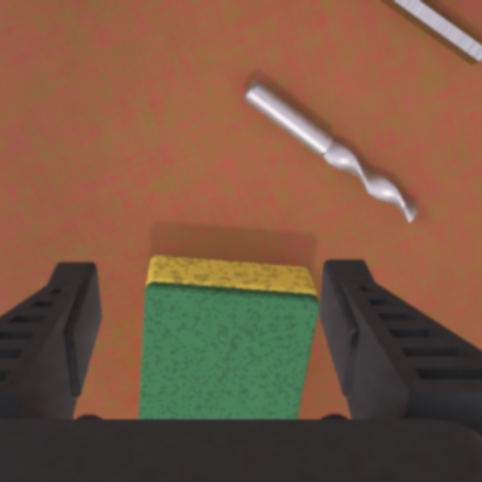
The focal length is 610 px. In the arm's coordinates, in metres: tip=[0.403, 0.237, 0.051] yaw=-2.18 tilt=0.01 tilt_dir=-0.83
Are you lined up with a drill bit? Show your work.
Drill bit: at (324, 145)
Going straight down, the gripper lands at: (207, 149)
Error right in the image ≈ 0.046 m
Error up in the image ≈ 0.004 m
Image right, in the arm's axes = (cos(yaw), sin(yaw)) = (cos(-2.18), sin(-2.18)) = (-0.572, -0.820)
Image up, in the arm's axes = (-sin(yaw), cos(yaw)) = (0.820, -0.572)
Move = error right × image right + error up × image up = 0.046 × (-0.572, -0.820) + 0.004 × (0.820, -0.572) = (-0.023, -0.040) m
Goal = tip + move = (0.403, 0.237) + (-0.023, -0.040) = (0.380, 0.197) m
Distance to move = √((-0.023)² + (-0.040)²) = 0.046 m
Lined up (within 0.02 m)? 0.046 ≥ 0.02, so no
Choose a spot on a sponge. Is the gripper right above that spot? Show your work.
Sponge: at (225, 339)
Going straight down, the gripper lands at: (207, 149)
Error right in the image ≈ 0.006 m
Error up in the image ≈ -0.073 m
Image right, in the arm's axes = (cos(yaw), sin(yaw)) = (cos(-2.18), sin(-2.18)) = (-0.572, -0.820)
Image up, in the arm's axes = (-sin(yaw), cos(yaw)) = (0.820, -0.572)
Move = error right × image right + error up × image up = 0.006 × (-0.572, -0.820) + (-0.073) × (0.820, -0.572) = (-0.063, 0.037) m
Goal = tip + move = (0.403, 0.237) + (-0.063, 0.037) = (0.340, 0.274) m
Distance to move = √((-0.063)² + 0.037²) = 0.073 m
Lined up (within 0.02 m)? 0.073 ≥ 0.02, so no
